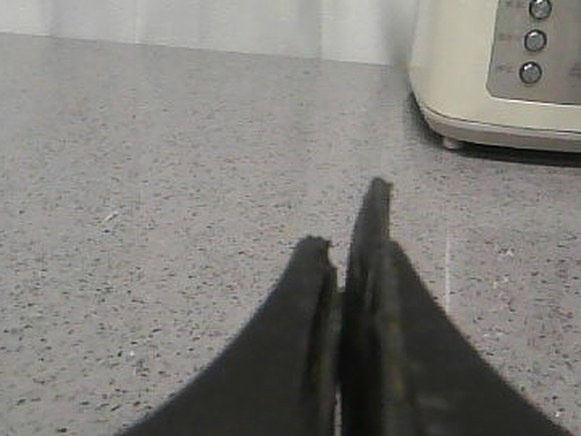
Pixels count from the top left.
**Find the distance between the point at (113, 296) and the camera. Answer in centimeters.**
Its depth is about 34 centimeters.

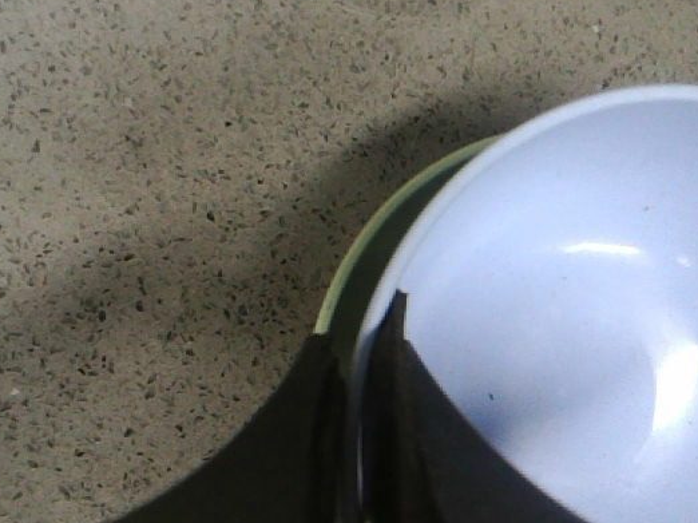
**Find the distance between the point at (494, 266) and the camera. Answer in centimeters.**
Its depth is about 16 centimeters.

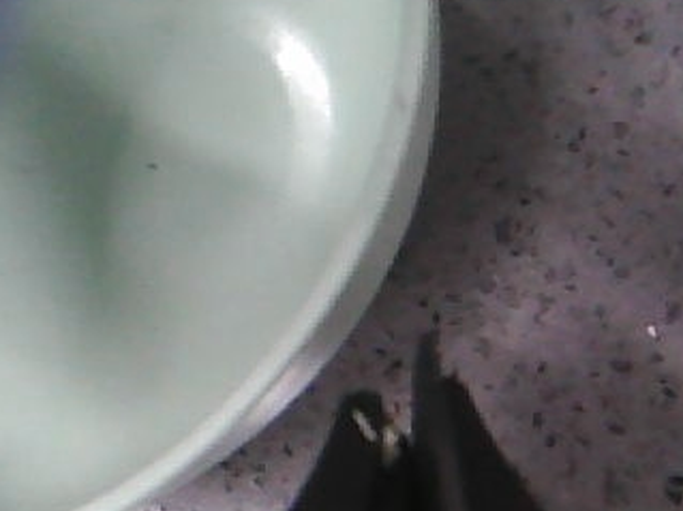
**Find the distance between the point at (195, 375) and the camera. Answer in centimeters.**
Its depth is about 18 centimeters.

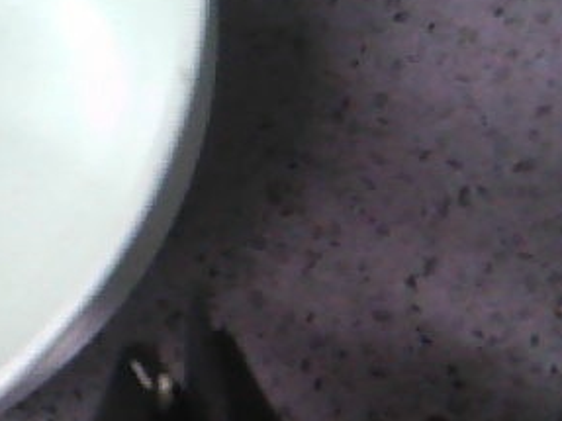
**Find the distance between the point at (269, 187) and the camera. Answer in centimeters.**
Its depth is about 17 centimeters.

